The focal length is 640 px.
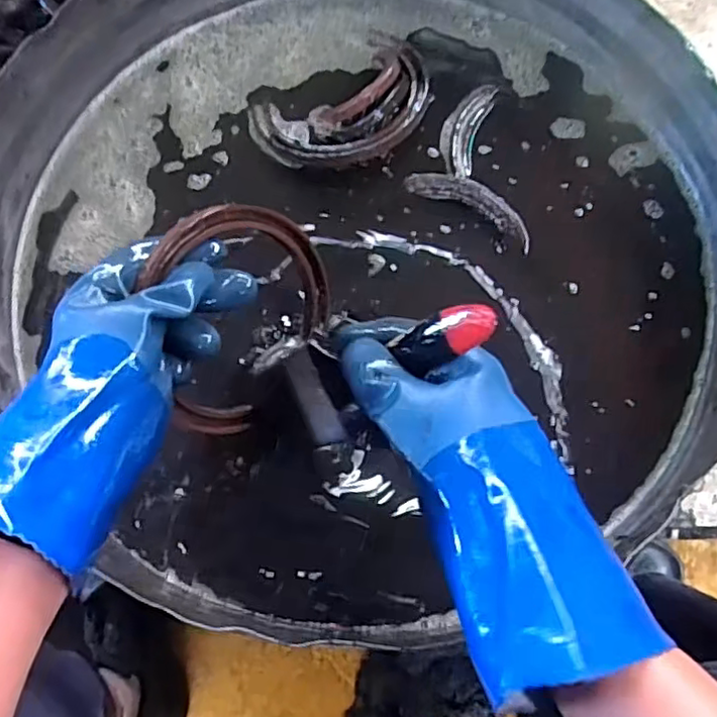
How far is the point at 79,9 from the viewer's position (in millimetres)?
471

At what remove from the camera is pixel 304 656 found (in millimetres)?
701

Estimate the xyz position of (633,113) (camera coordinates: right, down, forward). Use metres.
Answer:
(0.233, -0.207, 0.538)

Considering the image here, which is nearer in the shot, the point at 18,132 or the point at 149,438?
the point at 149,438

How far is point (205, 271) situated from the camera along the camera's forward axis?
0.380 m

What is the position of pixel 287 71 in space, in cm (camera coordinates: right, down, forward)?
(-6.2, -24.8, 55.1)

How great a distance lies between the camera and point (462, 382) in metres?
0.337

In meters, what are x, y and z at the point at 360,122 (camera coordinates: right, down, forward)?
(0.001, -0.190, 0.514)

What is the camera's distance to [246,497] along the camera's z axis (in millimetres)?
454

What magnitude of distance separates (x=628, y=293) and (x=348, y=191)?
23.9cm

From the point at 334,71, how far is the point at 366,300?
0.698 feet

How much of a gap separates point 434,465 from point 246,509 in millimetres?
190

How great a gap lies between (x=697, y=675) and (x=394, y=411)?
179 mm

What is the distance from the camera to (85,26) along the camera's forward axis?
482 millimetres

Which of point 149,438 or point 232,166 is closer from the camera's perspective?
point 149,438

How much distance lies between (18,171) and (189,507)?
0.943ft

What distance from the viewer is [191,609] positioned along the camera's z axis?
42.8 cm

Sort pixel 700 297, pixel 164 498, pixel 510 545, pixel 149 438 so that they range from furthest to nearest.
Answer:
pixel 700 297, pixel 164 498, pixel 149 438, pixel 510 545

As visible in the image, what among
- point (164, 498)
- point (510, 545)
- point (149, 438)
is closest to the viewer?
point (510, 545)

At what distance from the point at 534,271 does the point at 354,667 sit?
46.8 centimetres

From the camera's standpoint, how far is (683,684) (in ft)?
0.895

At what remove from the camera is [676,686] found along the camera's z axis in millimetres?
271

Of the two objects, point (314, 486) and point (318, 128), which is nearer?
point (314, 486)
